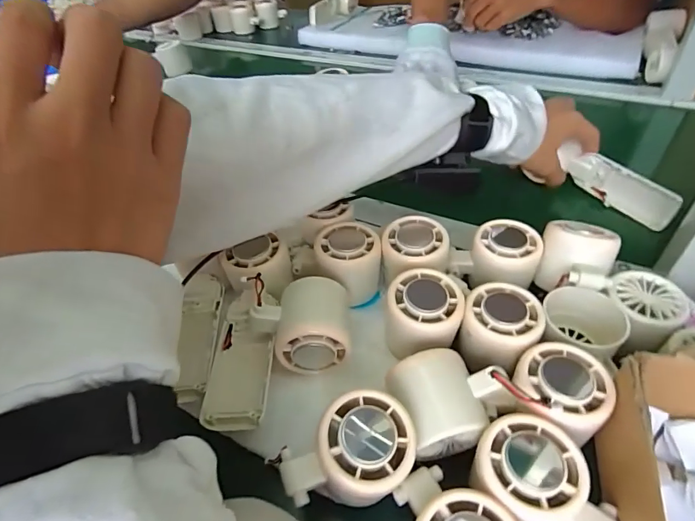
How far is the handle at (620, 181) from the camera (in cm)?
44.8
